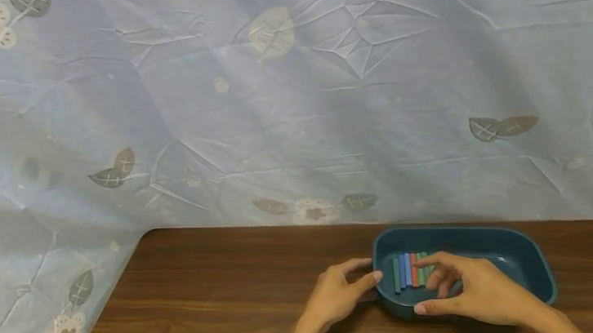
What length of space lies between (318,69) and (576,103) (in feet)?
1.15

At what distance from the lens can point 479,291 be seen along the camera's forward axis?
18.06 inches

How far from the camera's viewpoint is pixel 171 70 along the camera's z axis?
1.827 ft

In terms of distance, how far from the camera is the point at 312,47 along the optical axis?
524mm

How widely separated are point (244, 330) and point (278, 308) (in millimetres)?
67

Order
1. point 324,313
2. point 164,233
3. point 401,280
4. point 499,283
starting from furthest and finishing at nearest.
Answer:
point 164,233, point 401,280, point 324,313, point 499,283

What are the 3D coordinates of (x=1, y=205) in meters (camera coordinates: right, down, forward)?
(-0.387, 0.058, 0.504)

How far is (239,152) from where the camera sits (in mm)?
664

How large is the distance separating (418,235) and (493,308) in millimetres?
262

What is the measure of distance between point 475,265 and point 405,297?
169mm

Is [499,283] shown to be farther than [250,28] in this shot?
No

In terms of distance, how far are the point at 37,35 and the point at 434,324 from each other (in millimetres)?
708

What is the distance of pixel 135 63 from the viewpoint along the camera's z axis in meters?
0.55

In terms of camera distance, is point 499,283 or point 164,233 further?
point 164,233

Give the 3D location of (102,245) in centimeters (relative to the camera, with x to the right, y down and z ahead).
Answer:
(-35.9, 16.3, 71.0)

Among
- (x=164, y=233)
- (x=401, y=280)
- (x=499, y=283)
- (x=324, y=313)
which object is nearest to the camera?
(x=499, y=283)

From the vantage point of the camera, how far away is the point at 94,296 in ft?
2.20

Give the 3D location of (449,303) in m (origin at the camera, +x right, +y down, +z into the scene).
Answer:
(0.185, 0.184, 0.466)

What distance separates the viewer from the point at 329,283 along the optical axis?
544 millimetres

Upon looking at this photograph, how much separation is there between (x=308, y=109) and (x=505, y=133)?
0.30m

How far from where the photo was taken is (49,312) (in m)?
0.58

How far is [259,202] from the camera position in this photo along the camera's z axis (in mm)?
755
